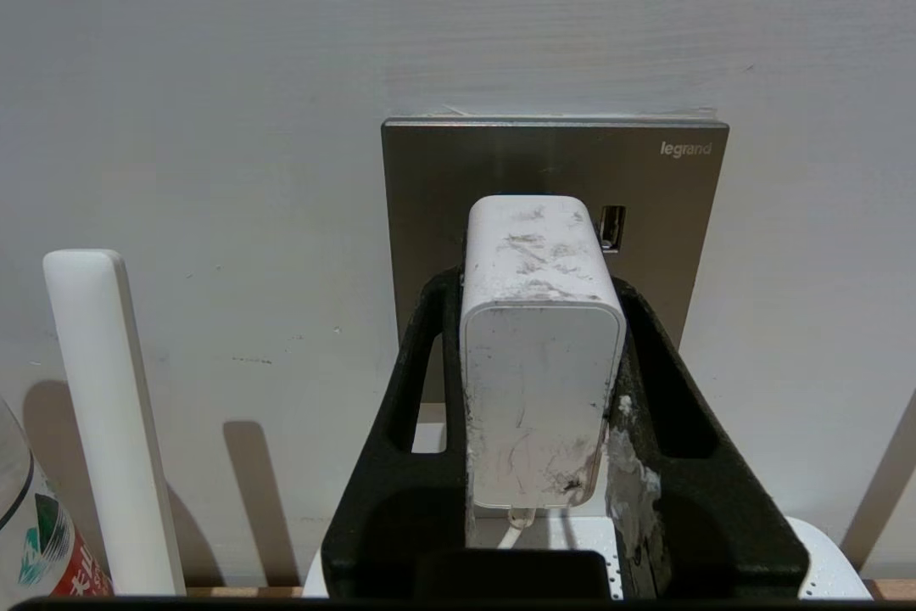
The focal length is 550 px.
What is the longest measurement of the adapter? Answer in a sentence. Judging from the image, the adapter is about 6.9 cm long.
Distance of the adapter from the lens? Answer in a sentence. The z-distance from the camera to the adapter is 9.9 cm.
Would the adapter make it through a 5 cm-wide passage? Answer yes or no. yes
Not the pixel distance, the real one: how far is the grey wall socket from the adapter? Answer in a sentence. The grey wall socket and the adapter are 7.5 cm apart.
